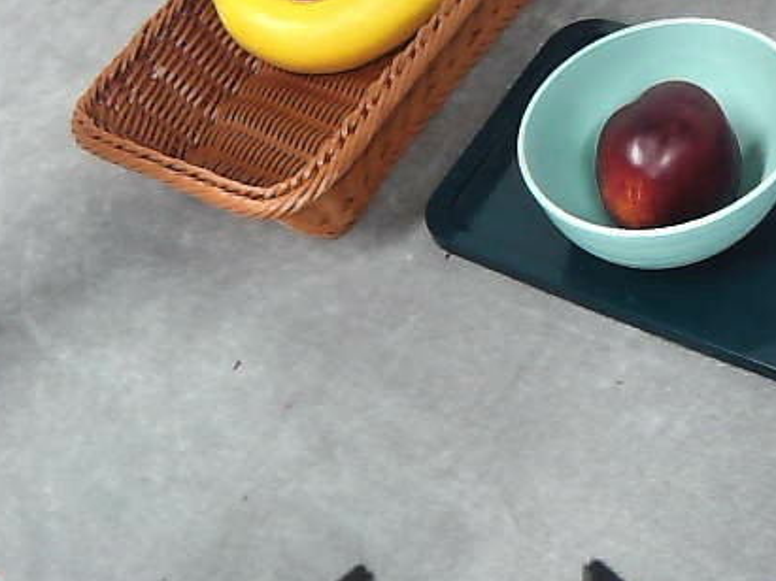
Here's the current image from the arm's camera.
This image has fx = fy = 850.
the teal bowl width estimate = 122 millimetres.
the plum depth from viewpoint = 350 millimetres.
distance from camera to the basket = 521 millimetres.
